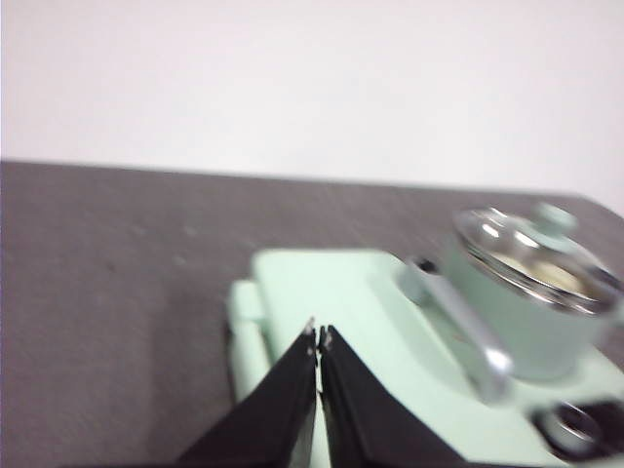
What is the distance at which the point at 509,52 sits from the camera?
0.828m

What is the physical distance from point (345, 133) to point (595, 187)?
0.694m

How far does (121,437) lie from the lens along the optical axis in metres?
0.335

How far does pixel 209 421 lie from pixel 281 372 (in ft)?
1.003

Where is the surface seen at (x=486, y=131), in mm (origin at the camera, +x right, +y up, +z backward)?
(340, 211, -907)

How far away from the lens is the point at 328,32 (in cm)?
71.0

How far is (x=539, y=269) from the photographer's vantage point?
1.340 ft

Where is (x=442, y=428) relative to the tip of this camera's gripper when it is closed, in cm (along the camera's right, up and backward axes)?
(7.9, -9.7, -16.8)

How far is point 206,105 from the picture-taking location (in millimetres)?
712

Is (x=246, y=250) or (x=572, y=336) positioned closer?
(x=572, y=336)

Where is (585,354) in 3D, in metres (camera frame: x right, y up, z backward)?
(0.234, -0.106, -0.391)

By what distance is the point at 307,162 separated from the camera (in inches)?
32.35

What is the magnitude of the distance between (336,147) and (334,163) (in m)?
0.031

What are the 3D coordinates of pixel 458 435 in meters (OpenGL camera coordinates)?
(0.091, -0.131, -0.289)

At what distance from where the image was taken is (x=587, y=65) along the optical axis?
2.937 feet

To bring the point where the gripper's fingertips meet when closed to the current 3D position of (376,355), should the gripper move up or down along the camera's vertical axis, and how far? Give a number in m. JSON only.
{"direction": "down", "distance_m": 0.063}

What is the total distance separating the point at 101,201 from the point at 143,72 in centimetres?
20.3

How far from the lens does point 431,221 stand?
0.782 metres

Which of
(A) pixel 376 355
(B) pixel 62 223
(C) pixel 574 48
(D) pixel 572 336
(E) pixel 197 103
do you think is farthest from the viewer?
(C) pixel 574 48

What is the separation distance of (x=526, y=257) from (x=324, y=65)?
480mm

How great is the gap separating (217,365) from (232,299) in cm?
7.0

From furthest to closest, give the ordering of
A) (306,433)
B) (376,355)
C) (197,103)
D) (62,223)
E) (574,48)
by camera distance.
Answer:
(574,48) > (197,103) > (62,223) > (376,355) > (306,433)

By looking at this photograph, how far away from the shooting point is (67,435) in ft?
1.076

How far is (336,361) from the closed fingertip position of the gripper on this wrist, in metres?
0.026

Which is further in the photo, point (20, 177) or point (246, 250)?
point (20, 177)

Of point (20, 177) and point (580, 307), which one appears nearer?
point (580, 307)

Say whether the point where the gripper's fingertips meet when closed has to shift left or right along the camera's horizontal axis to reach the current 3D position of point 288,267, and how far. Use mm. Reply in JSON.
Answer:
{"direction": "left", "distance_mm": 30}
